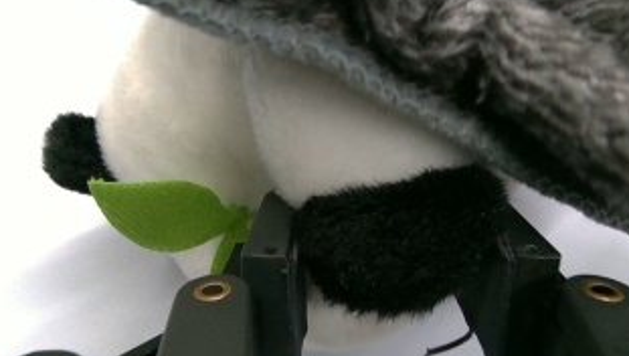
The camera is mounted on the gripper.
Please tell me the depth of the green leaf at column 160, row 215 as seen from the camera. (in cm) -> 10.6 centimeters
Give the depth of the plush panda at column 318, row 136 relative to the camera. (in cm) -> 8.2 centimeters
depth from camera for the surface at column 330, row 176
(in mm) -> 83 millimeters
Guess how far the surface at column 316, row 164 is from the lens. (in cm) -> 8.4 centimeters
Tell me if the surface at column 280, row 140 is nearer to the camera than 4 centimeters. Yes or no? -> no
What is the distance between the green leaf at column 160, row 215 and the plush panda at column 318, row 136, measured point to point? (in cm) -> 4.8 centimeters
